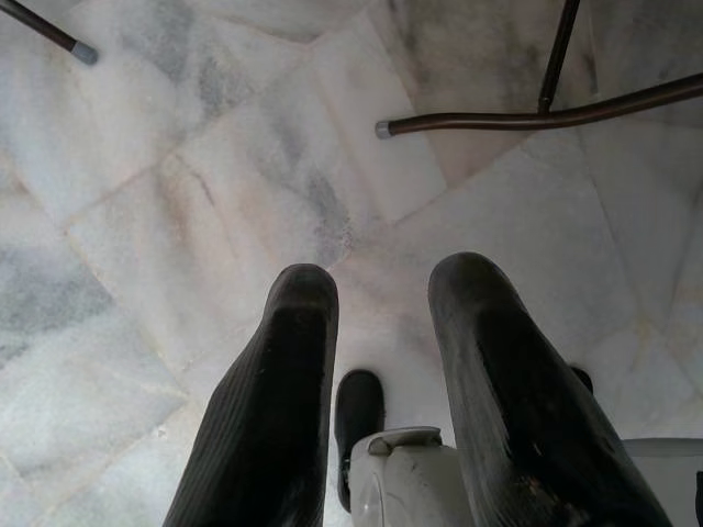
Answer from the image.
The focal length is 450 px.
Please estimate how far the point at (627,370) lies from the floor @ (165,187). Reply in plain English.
The floor @ (165,187) lies at a distance from the point at (627,370) of about 0.758 metres.
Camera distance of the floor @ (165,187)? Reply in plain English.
From where the picture was taken, the floor @ (165,187) is about 0.663 metres away.
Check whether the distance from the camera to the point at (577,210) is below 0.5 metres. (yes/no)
No
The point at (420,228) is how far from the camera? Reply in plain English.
Seen from the camera, the point at (420,228) lies at a depth of 0.674 metres.
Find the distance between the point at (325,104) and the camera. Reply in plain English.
Along the camera's viewing axis, the point at (325,104) is 0.681 metres out.
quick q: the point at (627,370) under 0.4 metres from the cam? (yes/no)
No
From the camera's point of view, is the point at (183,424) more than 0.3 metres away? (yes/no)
Yes
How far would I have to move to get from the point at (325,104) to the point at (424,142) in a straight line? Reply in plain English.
A straight line from the point at (325,104) to the point at (424,142) would be 0.163 metres long.
